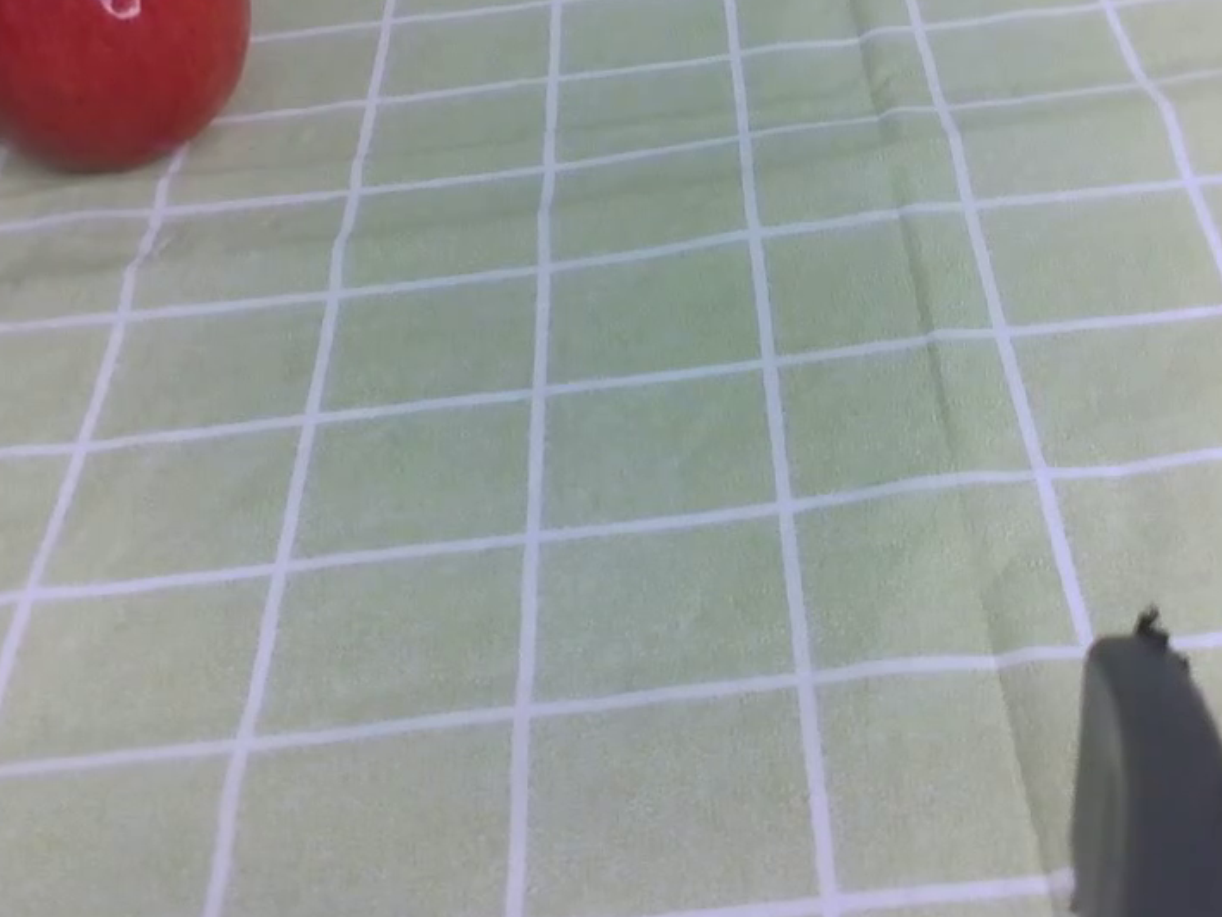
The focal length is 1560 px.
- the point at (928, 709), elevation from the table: 0 millimetres
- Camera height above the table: 221 millimetres
